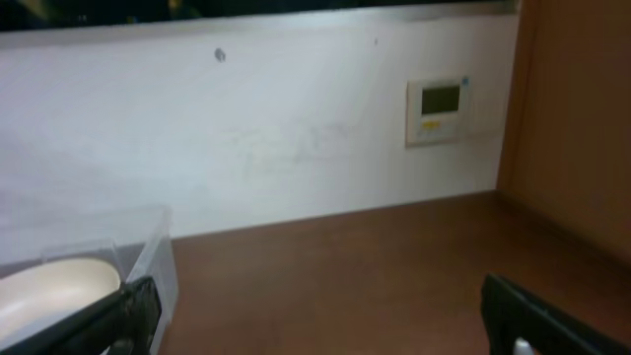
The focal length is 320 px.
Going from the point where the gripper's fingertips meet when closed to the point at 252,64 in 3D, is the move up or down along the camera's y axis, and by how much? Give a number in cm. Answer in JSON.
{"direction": "up", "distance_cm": 22.9}

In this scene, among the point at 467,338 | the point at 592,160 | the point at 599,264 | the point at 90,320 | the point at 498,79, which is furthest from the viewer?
the point at 498,79

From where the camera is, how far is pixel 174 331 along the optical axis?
0.412 m

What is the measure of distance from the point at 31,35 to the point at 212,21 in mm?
277

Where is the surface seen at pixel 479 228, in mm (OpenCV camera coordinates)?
(312, 97, 594)

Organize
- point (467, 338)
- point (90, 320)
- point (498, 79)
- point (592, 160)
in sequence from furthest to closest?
point (498, 79) → point (592, 160) → point (467, 338) → point (90, 320)

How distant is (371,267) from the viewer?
0.510 m

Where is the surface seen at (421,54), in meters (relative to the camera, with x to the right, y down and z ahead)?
(0.205, -0.229, 0.601)

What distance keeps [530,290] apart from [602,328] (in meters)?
0.079

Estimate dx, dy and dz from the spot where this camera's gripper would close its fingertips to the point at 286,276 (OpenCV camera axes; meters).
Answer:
(-0.041, 0.123, 0.409)

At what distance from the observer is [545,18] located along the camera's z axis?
577 mm

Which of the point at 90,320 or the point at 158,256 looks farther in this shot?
the point at 158,256

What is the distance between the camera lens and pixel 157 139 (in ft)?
1.870

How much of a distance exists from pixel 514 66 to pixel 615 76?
184 millimetres

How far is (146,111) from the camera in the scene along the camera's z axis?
1.811 ft

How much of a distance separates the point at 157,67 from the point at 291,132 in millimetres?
253

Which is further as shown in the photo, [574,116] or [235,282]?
[574,116]

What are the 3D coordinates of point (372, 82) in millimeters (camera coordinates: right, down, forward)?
(112, -177, 603)

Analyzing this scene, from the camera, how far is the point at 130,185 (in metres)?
0.590

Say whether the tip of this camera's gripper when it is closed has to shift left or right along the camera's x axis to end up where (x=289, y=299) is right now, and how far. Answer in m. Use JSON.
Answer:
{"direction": "left", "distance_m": 0.033}

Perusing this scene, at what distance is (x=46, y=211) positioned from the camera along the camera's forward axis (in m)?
0.578

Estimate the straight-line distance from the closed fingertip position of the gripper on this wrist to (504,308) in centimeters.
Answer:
5.2

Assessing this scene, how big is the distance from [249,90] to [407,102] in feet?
0.991

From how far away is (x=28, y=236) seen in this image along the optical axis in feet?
1.430

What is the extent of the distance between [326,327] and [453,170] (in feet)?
1.522

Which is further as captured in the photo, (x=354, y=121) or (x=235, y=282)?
(x=354, y=121)

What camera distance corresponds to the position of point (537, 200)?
2.102ft
